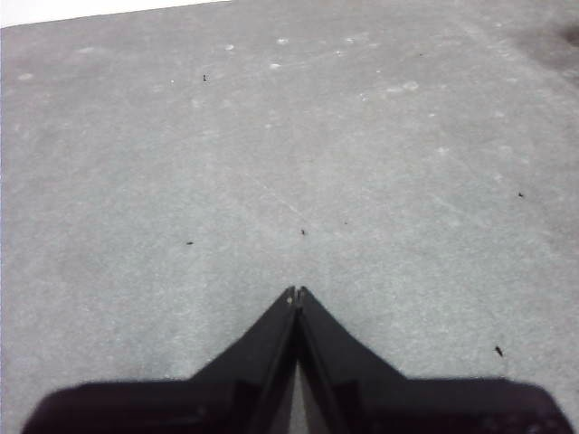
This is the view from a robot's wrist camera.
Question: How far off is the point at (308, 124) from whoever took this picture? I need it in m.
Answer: Approximately 0.356 m.

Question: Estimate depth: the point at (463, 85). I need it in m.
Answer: Approximately 0.388 m.

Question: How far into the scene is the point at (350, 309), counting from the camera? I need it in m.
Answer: Approximately 0.214 m.

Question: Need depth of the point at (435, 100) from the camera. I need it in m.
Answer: Approximately 0.371 m.

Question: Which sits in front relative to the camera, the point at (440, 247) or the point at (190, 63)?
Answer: The point at (440, 247).

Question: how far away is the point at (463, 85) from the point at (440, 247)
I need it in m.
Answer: Approximately 0.216 m.

